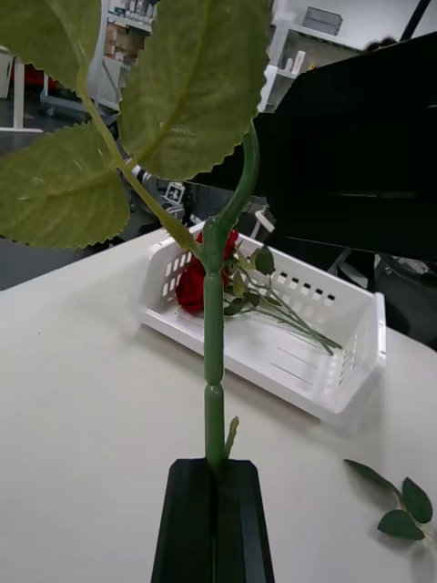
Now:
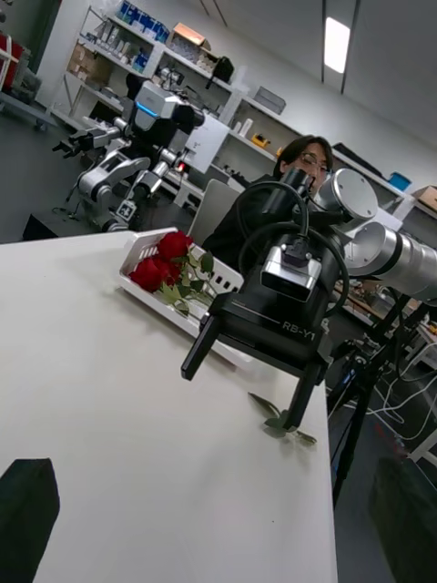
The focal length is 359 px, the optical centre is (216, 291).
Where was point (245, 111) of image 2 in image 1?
[295, 43]
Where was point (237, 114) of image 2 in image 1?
[286, 49]
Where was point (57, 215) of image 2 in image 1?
hidden
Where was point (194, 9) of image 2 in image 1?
out of view
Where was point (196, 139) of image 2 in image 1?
hidden
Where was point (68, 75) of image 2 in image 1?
[106, 59]
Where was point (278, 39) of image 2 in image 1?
out of view
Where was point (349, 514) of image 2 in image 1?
out of view
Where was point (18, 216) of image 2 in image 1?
hidden
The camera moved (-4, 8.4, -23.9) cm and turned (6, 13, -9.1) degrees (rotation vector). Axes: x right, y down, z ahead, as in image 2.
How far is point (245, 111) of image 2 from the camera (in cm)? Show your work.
Match in image 1: (295, 43)
Lens distortion: small
With the camera's turn undone = (295, 43) rotated by (-6, -13, 9.1) degrees = (242, 110)
Shift in x = 242 − 245 = -3 px, too small to triangulate
Depth by eye ≈ 499.2 cm
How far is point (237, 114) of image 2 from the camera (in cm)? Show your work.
Match in image 1: (286, 49)
Lens distortion: small
With the camera's turn undone = (286, 49) rotated by (-6, -13, 9.1) degrees = (234, 112)
Shift in x = 234 − 237 = -3 px, too small to triangulate
Depth by eye ≈ 502.7 cm
